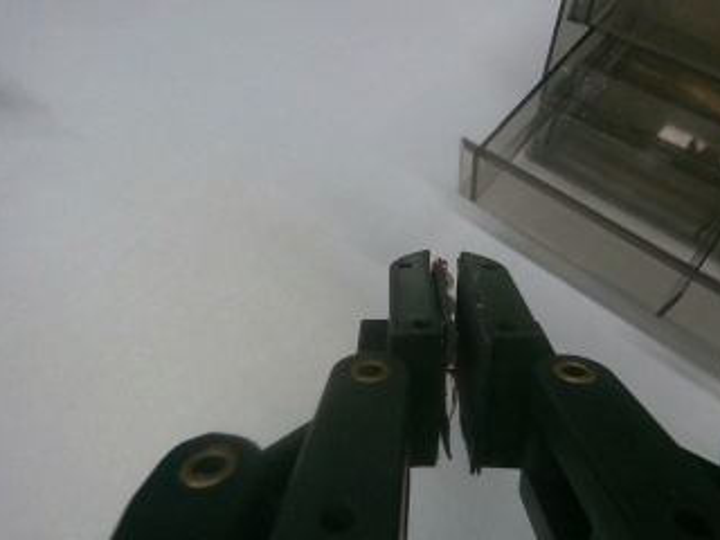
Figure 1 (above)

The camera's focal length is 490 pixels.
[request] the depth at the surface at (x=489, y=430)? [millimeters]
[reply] 75 mm
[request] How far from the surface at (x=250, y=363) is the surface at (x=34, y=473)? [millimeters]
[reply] 82 mm
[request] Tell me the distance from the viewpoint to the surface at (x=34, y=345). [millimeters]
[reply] 207 mm
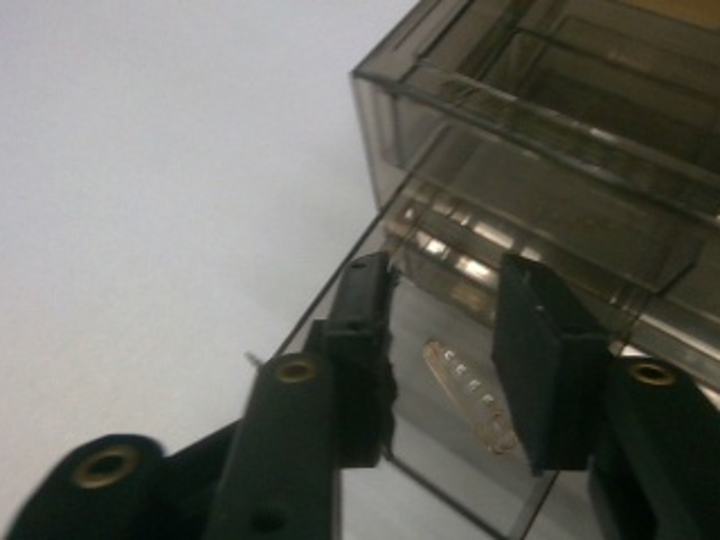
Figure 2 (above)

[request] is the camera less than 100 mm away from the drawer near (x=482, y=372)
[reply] Nope
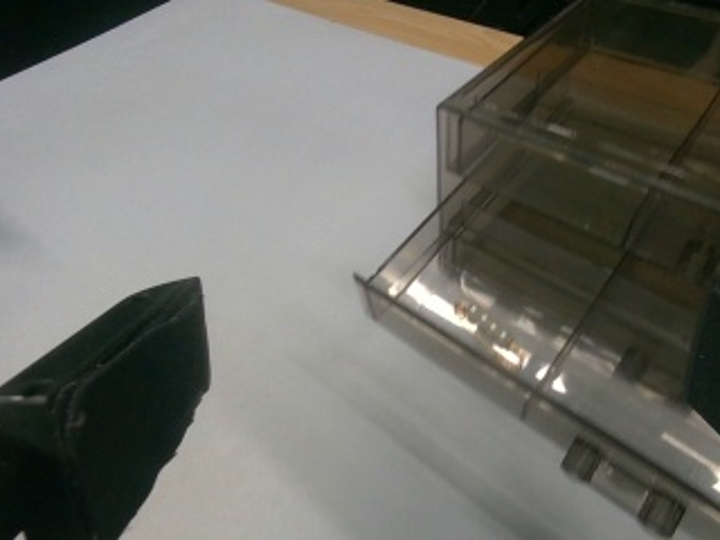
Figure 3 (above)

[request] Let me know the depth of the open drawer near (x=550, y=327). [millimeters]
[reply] 235 mm
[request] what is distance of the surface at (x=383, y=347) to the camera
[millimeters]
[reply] 242 mm
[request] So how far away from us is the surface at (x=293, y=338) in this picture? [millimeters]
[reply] 253 mm
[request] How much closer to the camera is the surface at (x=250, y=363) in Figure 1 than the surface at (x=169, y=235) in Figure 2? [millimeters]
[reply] 33 mm
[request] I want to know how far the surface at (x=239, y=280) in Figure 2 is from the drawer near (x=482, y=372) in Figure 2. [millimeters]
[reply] 106 mm
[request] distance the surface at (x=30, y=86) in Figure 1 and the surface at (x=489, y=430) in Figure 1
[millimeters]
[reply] 326 mm
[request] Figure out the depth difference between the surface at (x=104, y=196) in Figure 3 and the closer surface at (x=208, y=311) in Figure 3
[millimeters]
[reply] 74 mm
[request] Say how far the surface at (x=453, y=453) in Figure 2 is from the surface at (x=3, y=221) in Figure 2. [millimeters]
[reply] 231 mm
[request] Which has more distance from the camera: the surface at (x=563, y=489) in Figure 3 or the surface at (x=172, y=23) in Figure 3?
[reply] The surface at (x=172, y=23) in Figure 3
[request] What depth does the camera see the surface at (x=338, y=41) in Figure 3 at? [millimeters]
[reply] 448 mm
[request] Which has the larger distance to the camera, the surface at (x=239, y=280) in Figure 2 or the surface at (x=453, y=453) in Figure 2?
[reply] The surface at (x=239, y=280) in Figure 2
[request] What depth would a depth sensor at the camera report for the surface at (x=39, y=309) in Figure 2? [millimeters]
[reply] 218 mm
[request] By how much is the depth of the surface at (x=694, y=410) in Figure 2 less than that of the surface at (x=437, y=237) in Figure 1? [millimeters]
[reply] 152 mm
